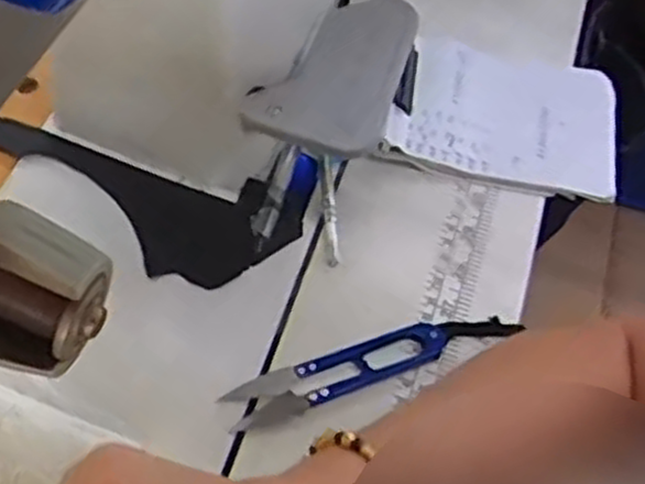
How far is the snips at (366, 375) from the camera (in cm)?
43.2
